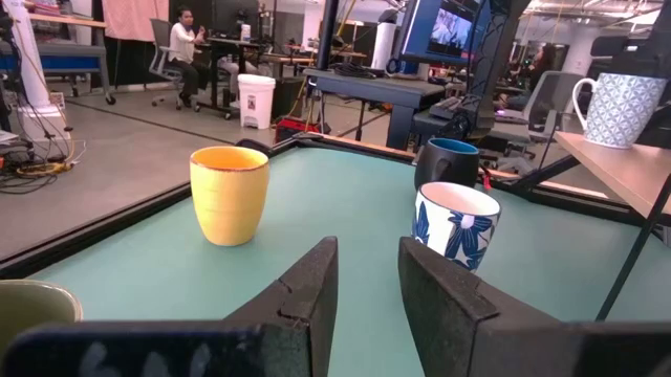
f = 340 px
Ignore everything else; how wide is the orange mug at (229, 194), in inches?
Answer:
About 3.2 in.
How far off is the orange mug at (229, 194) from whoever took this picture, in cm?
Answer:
36.9 cm or so.
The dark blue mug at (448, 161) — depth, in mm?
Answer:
I'd estimate 463 mm.
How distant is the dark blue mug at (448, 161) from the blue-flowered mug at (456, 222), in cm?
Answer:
It comes to 17.2 cm.
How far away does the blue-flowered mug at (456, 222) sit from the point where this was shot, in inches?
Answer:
Roughly 12.2 in.
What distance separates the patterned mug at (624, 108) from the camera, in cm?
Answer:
About 49.3 cm from the camera.
